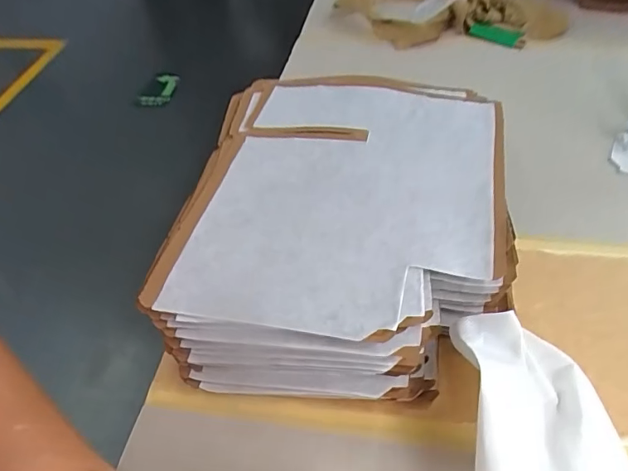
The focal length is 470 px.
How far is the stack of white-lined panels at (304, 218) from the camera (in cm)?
34.4
